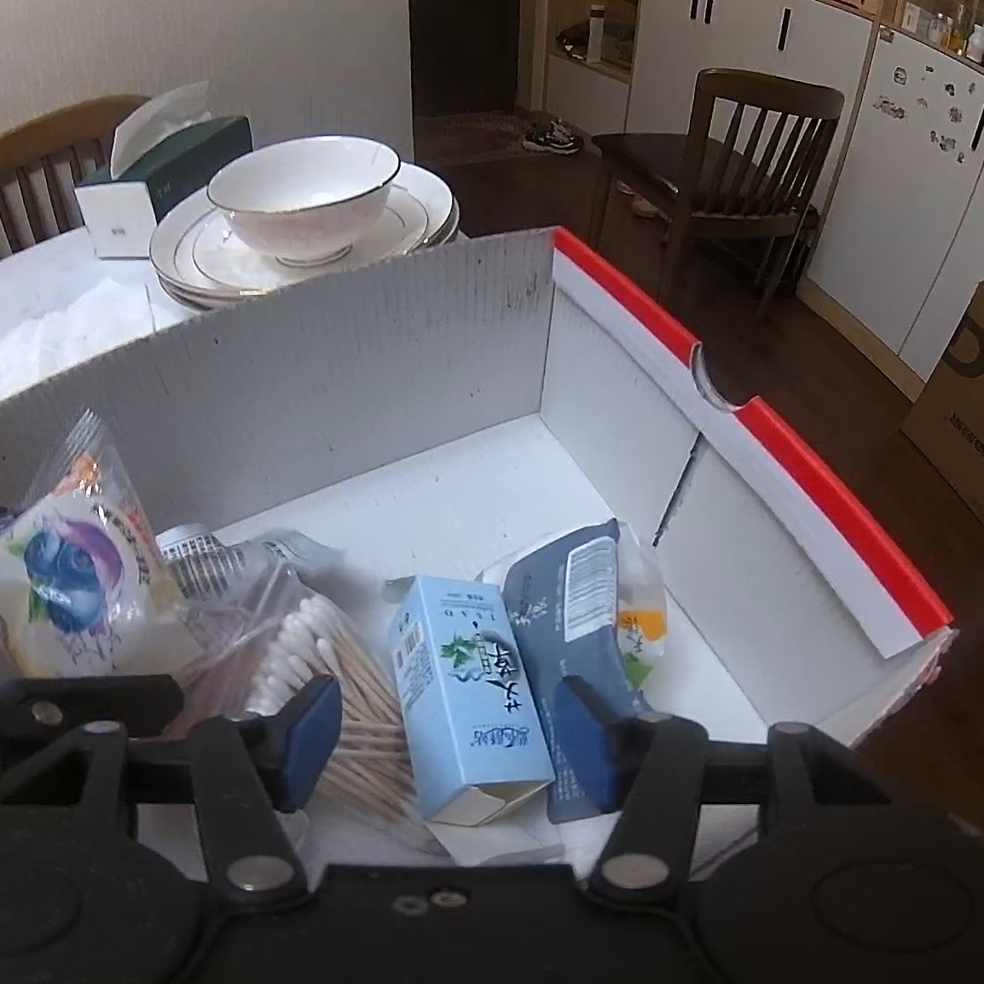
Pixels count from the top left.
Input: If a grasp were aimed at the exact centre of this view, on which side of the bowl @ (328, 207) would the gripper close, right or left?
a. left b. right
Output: b
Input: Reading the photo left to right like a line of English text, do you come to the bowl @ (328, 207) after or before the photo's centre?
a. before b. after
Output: a
